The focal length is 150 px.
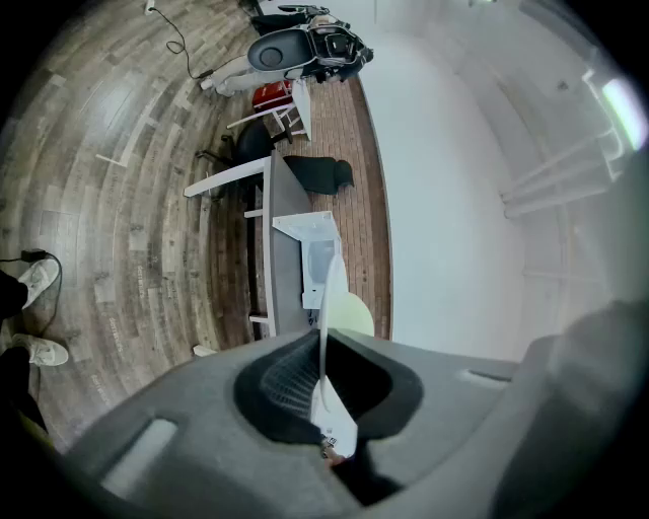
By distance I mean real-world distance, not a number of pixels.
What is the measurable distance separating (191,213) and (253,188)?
821 mm

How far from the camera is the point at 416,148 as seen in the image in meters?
1.158

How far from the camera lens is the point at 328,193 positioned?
4.034ft

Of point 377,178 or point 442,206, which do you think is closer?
point 442,206

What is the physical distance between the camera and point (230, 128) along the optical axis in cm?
113.2

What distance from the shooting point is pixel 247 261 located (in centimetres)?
153.3

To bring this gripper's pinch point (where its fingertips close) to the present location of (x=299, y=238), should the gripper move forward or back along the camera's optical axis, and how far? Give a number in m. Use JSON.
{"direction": "forward", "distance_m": 0.777}

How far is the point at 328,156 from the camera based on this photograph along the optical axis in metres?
1.436

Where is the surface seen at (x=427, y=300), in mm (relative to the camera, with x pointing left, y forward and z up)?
(-895, 1160, -374)

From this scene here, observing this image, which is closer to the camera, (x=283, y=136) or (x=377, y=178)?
(x=283, y=136)

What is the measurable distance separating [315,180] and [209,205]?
91.9 cm

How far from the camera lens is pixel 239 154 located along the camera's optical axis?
2.752ft

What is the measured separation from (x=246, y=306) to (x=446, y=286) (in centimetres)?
193.6

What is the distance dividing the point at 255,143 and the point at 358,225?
1098 mm

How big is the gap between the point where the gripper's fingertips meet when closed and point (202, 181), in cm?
115.1

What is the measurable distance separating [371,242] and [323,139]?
1.255 m

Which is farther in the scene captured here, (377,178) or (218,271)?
(377,178)

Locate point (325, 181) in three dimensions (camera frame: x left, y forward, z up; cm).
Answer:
(-0.4, 125.2, 66.2)

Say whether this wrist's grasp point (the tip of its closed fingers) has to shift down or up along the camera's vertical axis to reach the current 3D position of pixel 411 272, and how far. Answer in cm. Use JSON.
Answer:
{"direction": "down", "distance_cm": 6.9}

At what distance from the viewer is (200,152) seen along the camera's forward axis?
2.754 ft

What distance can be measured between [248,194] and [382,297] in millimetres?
1769

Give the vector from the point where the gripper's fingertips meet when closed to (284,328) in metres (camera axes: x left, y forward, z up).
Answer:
(0.201, 0.574, -0.290)

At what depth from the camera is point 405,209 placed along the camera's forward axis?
1.191 m

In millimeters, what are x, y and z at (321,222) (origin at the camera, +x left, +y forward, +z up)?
(10, 593, 140)

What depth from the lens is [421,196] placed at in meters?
1.164
